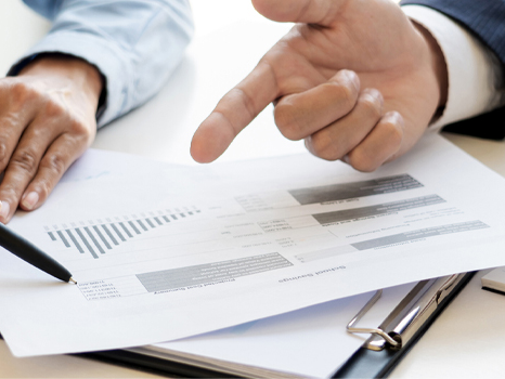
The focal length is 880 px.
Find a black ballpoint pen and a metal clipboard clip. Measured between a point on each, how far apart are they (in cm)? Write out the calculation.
Black ballpoint pen: pixel (13, 243), depth ≈ 36.1 cm
Metal clipboard clip: pixel (405, 313), depth ≈ 35.1 cm
Offset across the image ≈ 16.1 cm
Depth offset = 36.1 − 35.1 = 1.0 cm
Distance = √(offset across the image² + depth offset²) = √(16.1² + 1.0²) = 16.1 cm
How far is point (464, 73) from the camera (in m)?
0.56
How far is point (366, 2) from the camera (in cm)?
52.2
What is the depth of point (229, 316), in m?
0.34
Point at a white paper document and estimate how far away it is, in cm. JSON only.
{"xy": [255, 244], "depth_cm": 39.7}
